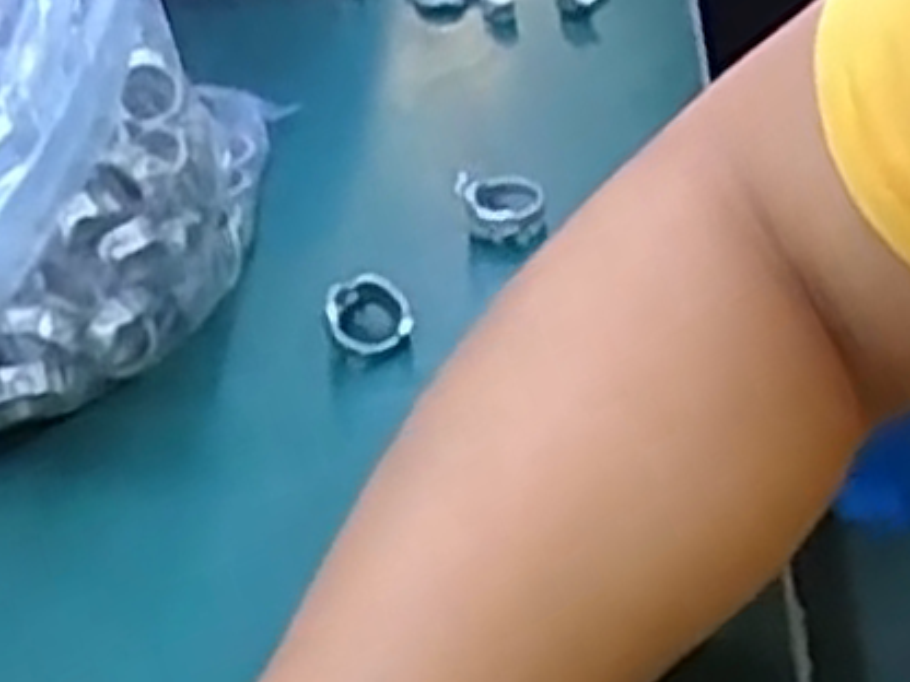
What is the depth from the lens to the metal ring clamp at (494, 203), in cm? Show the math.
Edge pixels: (455, 196), (545, 196)
Physical size across the line of sight ≈ 2.9 cm
Apparent size = 545 - 455 = 90 px
Focal length ≈ 1680 px
Depth = focal length * physical size / apparent size = 1680 * 2.9 / 90 = 54.1 cm
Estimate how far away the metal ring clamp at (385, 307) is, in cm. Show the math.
Edge pixels: (323, 314), (414, 314)
Physical size across the line of sight ≈ 2.7 cm
Apparent size = 414 - 323 = 91 px
Depth = focal length * physical size / apparent size = 1680 * 2.7 / 91 = 49.8 cm
